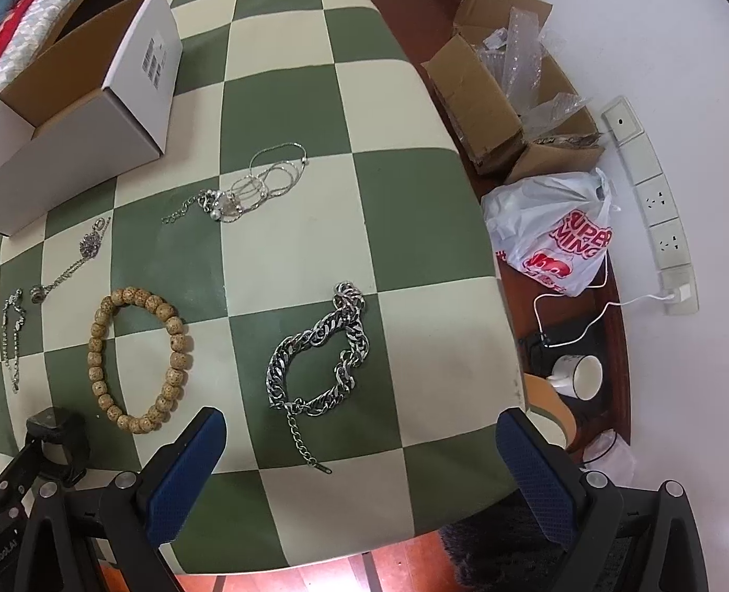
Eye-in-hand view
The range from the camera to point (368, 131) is 16.6 cm.
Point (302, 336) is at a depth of 14.8 cm.
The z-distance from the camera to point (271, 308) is 14.8 cm.
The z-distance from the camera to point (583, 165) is 49.9 cm.
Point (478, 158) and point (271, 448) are 58.6 cm apart.
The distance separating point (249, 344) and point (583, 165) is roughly 67.1 cm.
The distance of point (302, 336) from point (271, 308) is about 2.0 cm.
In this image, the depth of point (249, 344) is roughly 14.5 cm.
